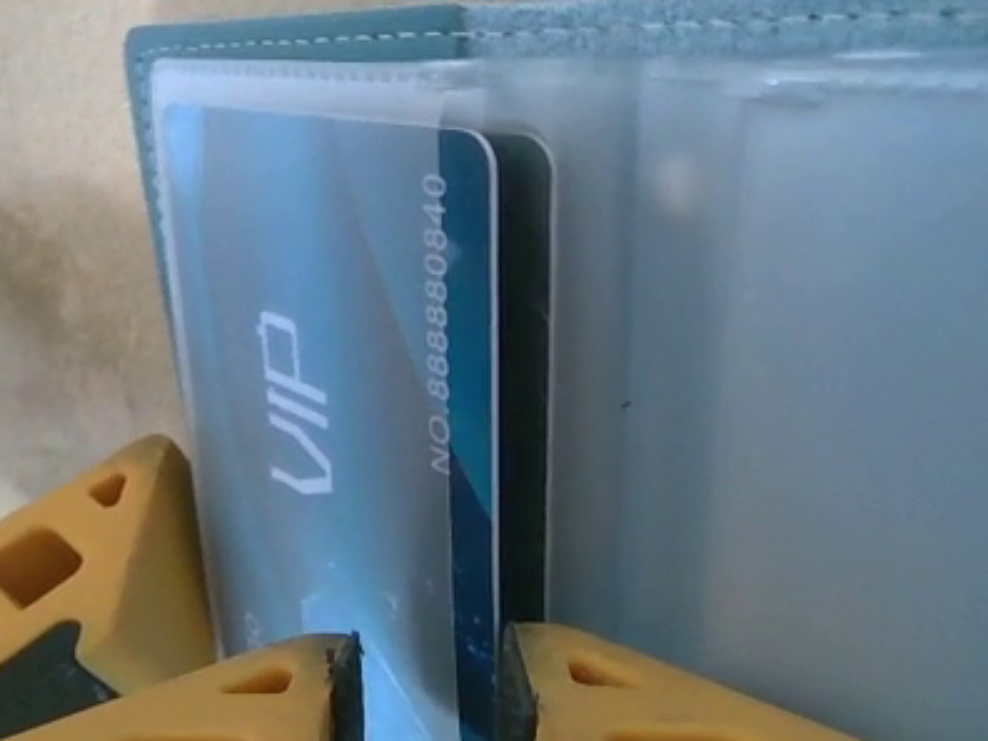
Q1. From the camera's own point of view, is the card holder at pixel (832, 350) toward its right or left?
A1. Right.

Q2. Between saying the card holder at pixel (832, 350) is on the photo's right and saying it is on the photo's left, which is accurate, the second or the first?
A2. The first.

